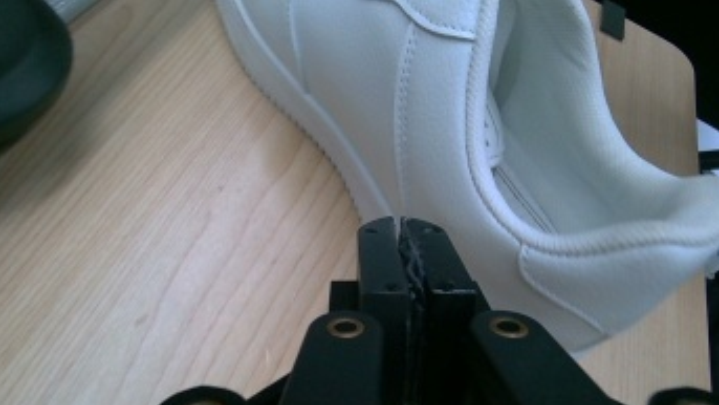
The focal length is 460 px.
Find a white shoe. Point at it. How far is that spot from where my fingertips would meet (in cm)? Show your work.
Where the fingertips would meet: pixel (392, 257), depth ≈ 11.2 cm
White shoe: pixel (439, 91), depth ≈ 15.0 cm
Ahead = object depth - fingertip depth = 15.0 - 11.2 = 3.8 cm
Right of the fingertips ≈ 1.9 cm
Down from the fingertips ≈ -5.4 cm
Straight-line distance = sqrt(ahead^2 + right^2 + down^2) = sqrt(3.8^2 + 1.9^2 + (-5.4)^2) = 6.9 cm
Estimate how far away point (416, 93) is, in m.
0.155
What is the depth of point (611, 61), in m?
0.339
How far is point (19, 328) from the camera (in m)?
0.156
